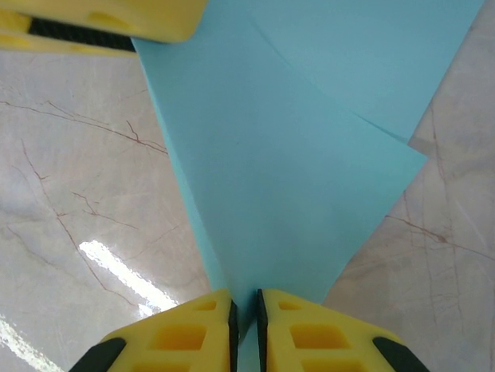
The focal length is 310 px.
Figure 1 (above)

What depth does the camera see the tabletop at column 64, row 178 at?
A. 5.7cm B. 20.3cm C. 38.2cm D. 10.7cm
D
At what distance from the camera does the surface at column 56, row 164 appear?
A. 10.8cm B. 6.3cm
A
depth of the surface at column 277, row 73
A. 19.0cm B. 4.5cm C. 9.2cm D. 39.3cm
C
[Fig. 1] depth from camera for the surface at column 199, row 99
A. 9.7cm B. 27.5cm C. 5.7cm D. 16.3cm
A
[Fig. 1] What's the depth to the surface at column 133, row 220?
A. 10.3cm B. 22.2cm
A
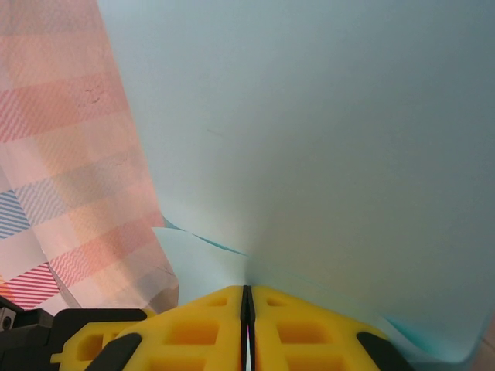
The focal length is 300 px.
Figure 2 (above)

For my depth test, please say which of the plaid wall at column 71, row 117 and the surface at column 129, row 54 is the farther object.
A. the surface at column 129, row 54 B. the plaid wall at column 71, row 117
B
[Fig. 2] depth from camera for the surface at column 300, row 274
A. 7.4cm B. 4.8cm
A
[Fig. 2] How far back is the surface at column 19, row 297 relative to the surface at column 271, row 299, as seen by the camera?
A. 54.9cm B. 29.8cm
A
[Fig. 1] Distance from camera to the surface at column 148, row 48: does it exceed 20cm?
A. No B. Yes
A
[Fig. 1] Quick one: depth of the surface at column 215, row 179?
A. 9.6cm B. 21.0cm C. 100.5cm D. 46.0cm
A
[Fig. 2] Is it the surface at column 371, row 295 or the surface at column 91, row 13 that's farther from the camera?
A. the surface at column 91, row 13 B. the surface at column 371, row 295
A
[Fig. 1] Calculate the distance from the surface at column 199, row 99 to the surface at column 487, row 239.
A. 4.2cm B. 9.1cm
B
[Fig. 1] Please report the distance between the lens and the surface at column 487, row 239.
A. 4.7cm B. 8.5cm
B
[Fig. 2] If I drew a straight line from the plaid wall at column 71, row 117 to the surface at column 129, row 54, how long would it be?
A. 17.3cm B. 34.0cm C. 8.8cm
C
